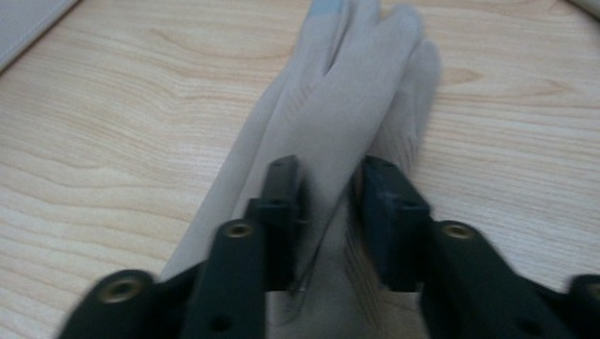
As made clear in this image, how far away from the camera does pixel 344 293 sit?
0.278 ft

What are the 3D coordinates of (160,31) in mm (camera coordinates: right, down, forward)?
(-87, -86, 191)

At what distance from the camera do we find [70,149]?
0.15 m

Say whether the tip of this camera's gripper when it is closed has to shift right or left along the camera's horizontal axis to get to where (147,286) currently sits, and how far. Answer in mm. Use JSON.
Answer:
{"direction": "left", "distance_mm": 37}

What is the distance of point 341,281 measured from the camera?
0.09 m

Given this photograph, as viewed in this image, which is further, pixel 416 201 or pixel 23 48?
pixel 23 48

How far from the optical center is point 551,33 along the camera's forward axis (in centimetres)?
15.4

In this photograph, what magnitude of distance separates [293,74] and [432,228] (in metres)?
0.10

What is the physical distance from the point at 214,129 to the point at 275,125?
4.1cm

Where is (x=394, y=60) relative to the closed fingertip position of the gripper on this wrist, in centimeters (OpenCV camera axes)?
(2.9, -5.0, 1.0)

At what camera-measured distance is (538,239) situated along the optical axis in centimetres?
10.6

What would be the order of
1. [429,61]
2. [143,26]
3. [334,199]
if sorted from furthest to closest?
[143,26]
[429,61]
[334,199]

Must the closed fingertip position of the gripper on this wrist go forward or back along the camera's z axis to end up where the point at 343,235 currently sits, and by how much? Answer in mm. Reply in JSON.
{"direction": "back", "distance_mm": 20}

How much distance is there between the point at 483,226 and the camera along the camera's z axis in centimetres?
11.1

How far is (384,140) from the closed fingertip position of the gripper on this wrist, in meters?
0.03

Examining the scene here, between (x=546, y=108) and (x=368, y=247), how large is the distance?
0.11 meters

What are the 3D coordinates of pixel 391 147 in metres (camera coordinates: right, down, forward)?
(0.033, -0.008, 0.112)

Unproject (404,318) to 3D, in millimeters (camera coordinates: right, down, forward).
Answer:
(28, 41, 83)

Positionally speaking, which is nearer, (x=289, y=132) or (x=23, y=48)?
(x=289, y=132)

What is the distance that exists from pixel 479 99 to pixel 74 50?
0.762 ft

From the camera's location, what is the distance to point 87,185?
0.14 m

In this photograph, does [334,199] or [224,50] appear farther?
[224,50]

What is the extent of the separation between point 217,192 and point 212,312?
6.7 cm

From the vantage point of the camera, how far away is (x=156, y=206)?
129mm

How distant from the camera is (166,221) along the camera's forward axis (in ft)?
0.41

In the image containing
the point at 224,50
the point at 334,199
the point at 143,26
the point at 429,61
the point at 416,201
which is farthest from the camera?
the point at 143,26

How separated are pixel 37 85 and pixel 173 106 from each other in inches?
3.59
